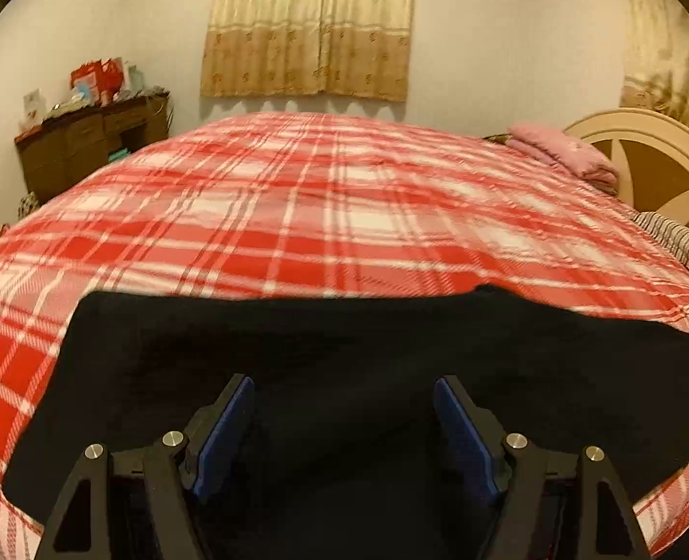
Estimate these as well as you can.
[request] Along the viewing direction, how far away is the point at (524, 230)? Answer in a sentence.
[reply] The estimated depth of the point at (524, 230) from the camera is 12.3 inches.
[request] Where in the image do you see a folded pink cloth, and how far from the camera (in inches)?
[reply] (563, 153), 35.9 inches
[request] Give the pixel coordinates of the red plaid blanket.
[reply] (290, 197)
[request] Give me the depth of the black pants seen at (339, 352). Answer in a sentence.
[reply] From the viewpoint of this photo, the black pants seen at (339, 352) is 5.1 inches away.
